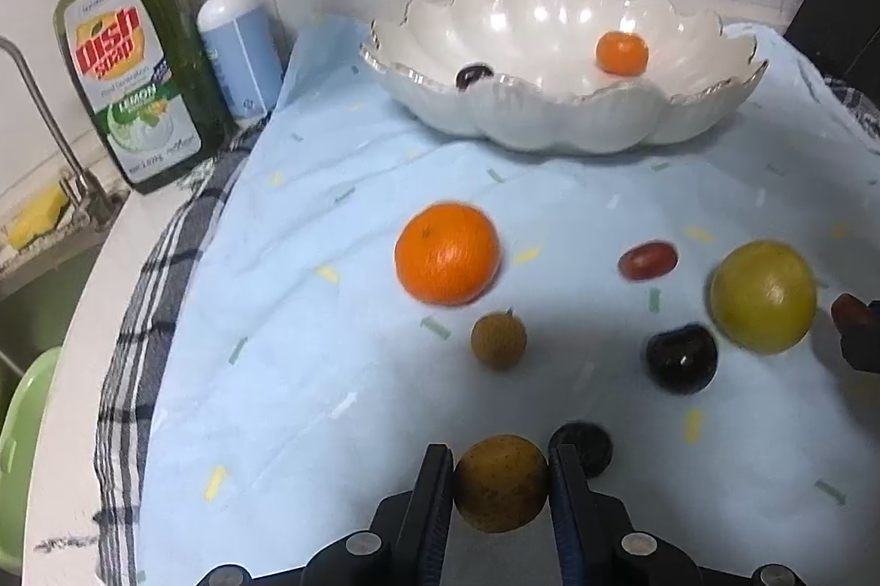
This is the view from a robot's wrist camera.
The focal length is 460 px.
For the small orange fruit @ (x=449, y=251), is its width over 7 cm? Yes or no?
No
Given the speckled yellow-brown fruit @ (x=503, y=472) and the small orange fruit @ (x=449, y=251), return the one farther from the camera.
The small orange fruit is further.
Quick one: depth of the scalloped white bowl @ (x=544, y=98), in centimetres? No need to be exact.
20 cm or so.
